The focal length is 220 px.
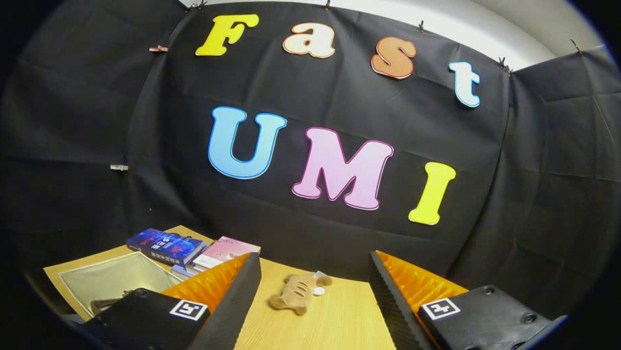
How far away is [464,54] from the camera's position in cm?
79.6

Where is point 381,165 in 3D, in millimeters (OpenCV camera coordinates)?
(293, -46, 893)

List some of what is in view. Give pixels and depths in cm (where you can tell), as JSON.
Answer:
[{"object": "wooden table", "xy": [320, 348]}, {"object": "black cloth wall", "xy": [313, 212], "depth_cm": 92.0}, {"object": "small tan shoe", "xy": [292, 294], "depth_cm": 57.7}]

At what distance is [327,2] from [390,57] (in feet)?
1.832

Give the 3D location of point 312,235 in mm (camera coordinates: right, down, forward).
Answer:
(7, 293, 916)

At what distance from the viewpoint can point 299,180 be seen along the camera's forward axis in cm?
92.1

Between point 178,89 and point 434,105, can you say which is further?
point 178,89

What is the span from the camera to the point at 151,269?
38.6 cm

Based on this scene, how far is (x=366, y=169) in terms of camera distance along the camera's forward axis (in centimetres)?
89.8

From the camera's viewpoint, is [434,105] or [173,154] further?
[173,154]

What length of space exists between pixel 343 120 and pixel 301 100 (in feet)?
0.679

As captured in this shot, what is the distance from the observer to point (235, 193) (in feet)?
3.125

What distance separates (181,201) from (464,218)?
4.621ft

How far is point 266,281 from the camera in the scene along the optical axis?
0.702 metres

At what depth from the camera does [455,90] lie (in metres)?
0.824

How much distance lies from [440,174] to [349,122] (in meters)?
0.483

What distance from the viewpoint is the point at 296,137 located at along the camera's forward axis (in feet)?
3.026
